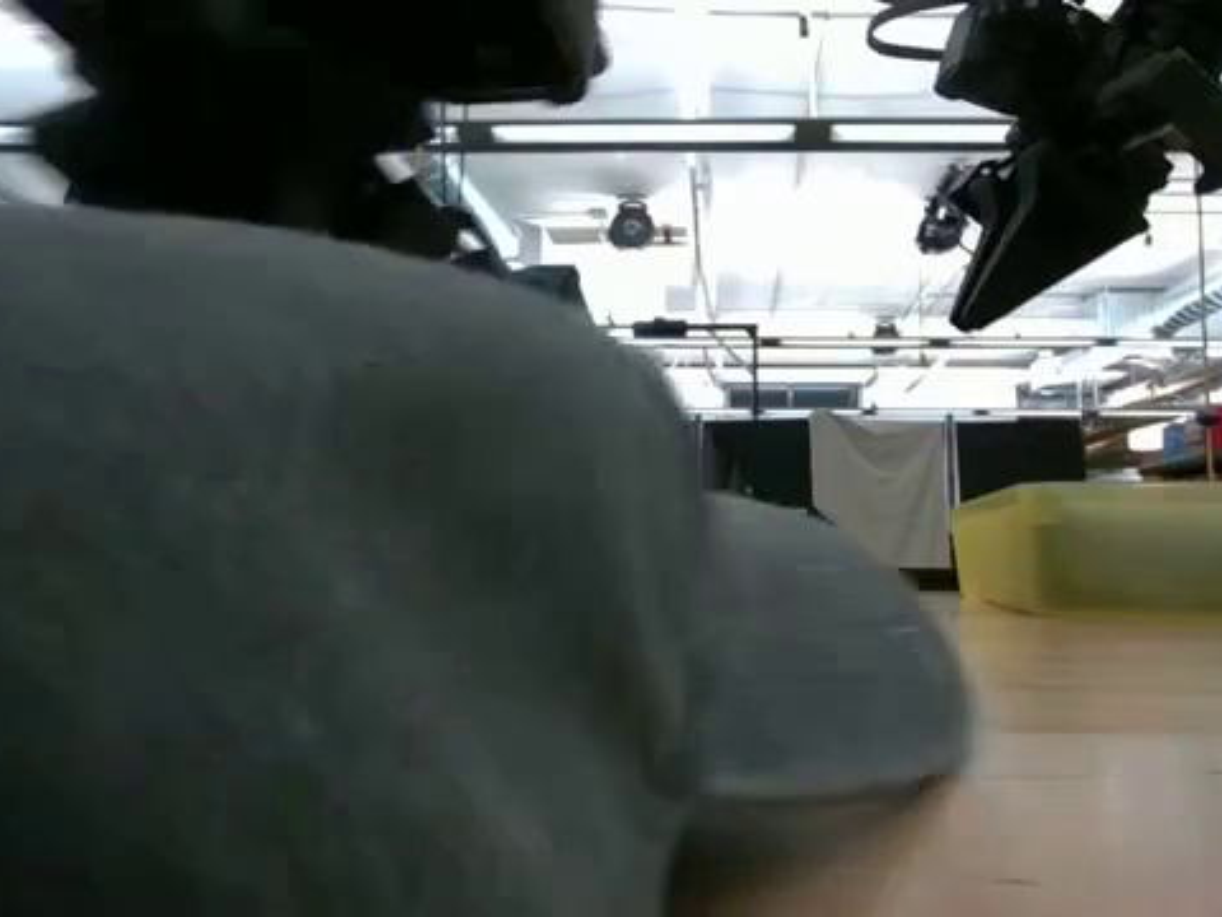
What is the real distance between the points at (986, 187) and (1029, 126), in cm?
3.2
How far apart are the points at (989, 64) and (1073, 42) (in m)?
0.034
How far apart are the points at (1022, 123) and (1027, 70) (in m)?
0.047
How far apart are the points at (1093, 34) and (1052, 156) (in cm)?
6.6
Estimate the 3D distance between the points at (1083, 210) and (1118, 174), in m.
0.023
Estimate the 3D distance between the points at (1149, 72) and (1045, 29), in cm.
6.3
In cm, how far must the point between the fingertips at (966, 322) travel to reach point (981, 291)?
1.9
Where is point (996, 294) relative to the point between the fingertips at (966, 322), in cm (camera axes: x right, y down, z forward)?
0.9, -1.0, -1.5
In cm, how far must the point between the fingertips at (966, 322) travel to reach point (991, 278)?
2.4
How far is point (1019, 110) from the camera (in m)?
0.395
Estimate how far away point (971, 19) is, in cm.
35.9
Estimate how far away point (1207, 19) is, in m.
0.355
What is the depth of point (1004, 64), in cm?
35.4
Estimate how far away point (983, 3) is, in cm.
35.4
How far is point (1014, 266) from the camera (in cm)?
36.7
